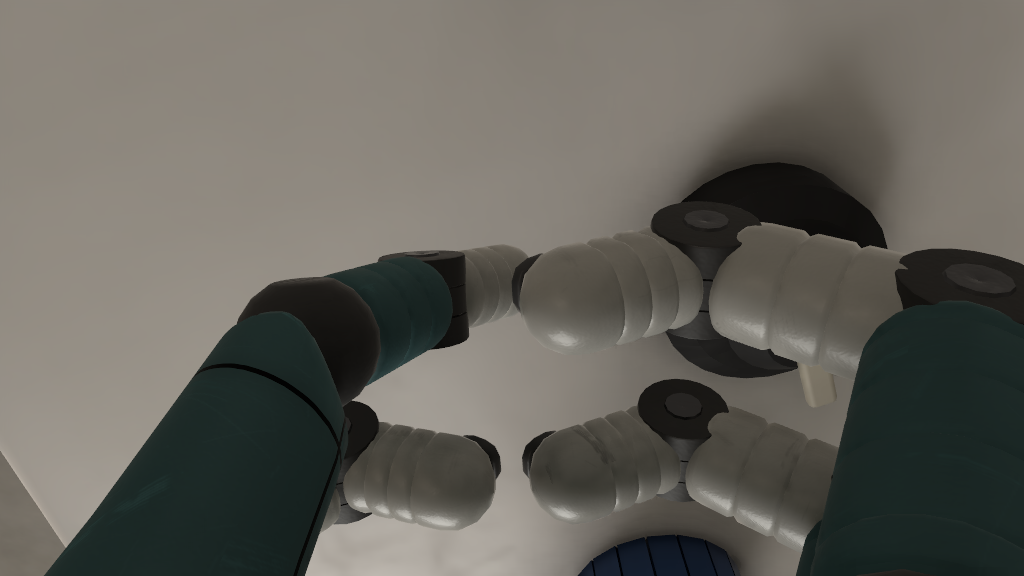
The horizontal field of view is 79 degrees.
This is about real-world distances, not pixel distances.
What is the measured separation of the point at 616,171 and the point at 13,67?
16.9cm

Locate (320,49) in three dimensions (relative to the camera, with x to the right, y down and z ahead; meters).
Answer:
(-0.052, -0.064, 0.167)

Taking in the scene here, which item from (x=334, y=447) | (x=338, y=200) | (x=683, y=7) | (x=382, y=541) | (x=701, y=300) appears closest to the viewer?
(x=334, y=447)

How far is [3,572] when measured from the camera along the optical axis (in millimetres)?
1478

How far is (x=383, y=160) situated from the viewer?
18.4 centimetres

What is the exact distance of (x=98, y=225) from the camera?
19.1 centimetres

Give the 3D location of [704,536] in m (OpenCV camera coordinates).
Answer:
(0.088, 0.113, 0.282)

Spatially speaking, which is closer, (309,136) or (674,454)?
(674,454)

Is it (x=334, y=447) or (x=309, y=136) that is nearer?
(x=334, y=447)

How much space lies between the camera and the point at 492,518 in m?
0.27

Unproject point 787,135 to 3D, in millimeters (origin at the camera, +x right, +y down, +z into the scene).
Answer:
(82, -46, 185)

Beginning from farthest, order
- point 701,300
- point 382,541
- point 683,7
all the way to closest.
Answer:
point 382,541 > point 683,7 > point 701,300

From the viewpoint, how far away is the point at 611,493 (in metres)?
0.10

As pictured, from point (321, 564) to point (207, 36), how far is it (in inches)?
8.86

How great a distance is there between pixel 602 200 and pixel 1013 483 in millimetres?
152

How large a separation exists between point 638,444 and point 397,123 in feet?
0.38

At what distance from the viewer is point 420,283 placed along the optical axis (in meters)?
0.10

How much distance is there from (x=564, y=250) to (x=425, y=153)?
10.5cm

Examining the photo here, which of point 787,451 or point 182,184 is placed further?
point 182,184

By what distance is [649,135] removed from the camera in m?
0.18

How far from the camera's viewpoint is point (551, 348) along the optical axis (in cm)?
8.9

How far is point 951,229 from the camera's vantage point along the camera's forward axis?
0.670 ft
